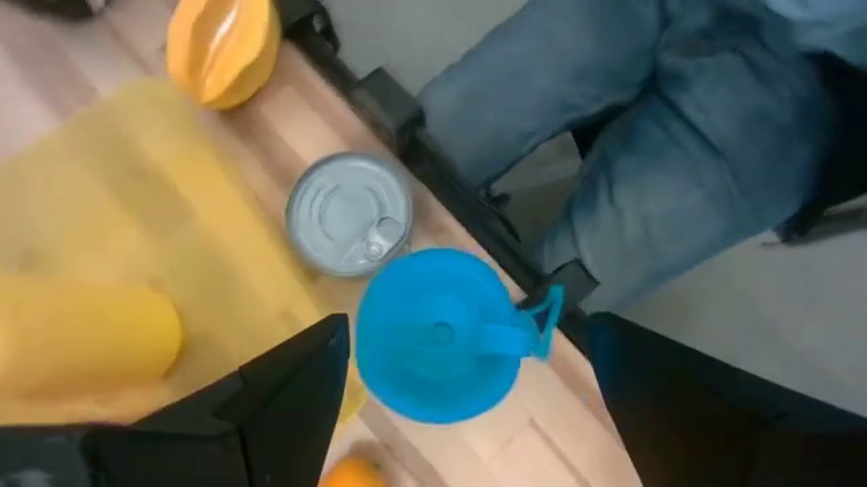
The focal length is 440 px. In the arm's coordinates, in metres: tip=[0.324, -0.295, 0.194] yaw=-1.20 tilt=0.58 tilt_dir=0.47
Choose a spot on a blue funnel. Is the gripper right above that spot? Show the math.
Blue funnel: at (436, 333)
Where the gripper would land: (475, 327)
Error right in the image ≈ -0.011 m
Error up in the image ≈ -0.002 m
Image right, in the arm's axes = (cos(yaw), sin(yaw)) = (cos(-1.20), sin(-1.20)) = (0.362, -0.932)
Image up, in the arm's axes = (-sin(yaw), cos(yaw)) = (0.932, 0.362)
Move = error right × image right + error up × image up = -0.011 × (0.362, -0.932) + (-0.002) × (0.932, 0.362) = (-0.006, 0.010) m
Goal = tip + move = (0.324, -0.295) + (-0.006, 0.010) = (0.318, -0.285) m
Distance to move = √((-0.006)² + 0.010²) = 0.012 m
Lined up (within 0.02 m)? 0.012 < 0.02, so yes
